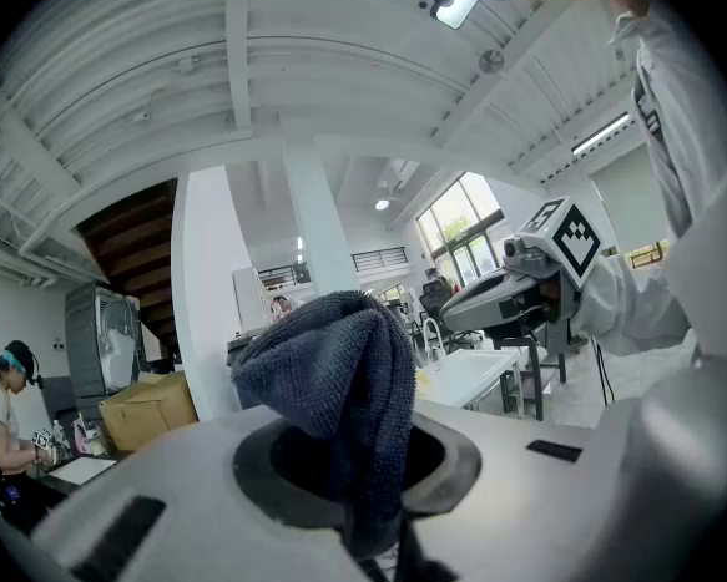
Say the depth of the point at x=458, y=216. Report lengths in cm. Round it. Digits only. 559
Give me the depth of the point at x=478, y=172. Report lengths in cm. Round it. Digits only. 210
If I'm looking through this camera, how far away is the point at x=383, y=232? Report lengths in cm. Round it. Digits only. 684
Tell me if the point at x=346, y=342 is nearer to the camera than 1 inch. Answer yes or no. no
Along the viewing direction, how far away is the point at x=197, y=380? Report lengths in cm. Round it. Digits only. 74
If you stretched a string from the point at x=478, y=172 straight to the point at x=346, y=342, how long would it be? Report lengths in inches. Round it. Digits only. 119
